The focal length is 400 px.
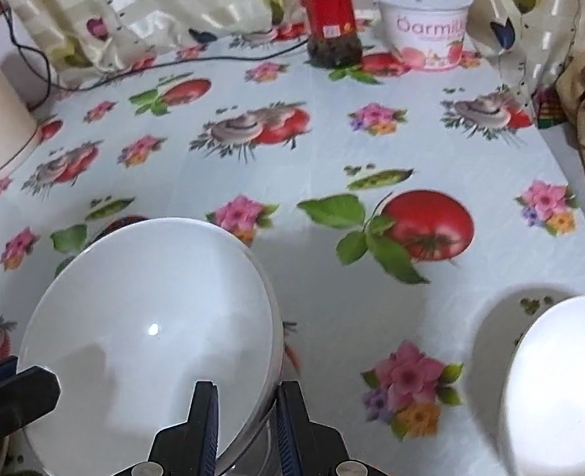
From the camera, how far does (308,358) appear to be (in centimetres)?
22.7

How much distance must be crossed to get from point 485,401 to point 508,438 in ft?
0.221

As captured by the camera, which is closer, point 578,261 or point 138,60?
point 578,261

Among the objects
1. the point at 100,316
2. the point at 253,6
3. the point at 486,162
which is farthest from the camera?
the point at 253,6

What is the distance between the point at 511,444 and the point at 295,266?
178 millimetres

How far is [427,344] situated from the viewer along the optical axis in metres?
0.220

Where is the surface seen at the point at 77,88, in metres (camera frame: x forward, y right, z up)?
(0.587, -0.355, 0.269)

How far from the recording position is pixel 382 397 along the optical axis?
0.205 m

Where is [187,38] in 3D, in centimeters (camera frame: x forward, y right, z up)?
(55.9, -15.1, 31.5)

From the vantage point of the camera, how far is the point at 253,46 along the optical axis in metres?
0.529

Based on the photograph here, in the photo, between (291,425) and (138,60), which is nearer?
(291,425)

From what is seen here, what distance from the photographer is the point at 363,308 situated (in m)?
0.242

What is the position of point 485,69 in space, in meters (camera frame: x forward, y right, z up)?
(0.396, 0.225, 0.196)

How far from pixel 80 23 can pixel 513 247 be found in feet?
2.147

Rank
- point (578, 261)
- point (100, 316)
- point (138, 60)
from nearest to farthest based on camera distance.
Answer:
1. point (100, 316)
2. point (578, 261)
3. point (138, 60)

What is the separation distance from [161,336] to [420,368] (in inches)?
5.59

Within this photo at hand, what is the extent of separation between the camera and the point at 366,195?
0.301 metres

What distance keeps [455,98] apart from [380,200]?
172mm

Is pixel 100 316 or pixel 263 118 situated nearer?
pixel 100 316

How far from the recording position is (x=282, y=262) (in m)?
0.276

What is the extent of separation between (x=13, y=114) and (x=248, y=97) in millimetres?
339

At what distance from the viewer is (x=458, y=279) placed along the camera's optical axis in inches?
9.56

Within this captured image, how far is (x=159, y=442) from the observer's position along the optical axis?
0.267 feet
